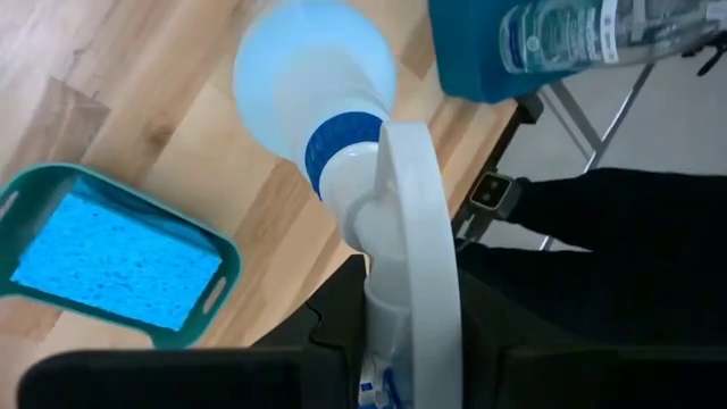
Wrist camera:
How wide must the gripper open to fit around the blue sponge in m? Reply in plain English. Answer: In reality, the blue sponge is 0.062 m wide.
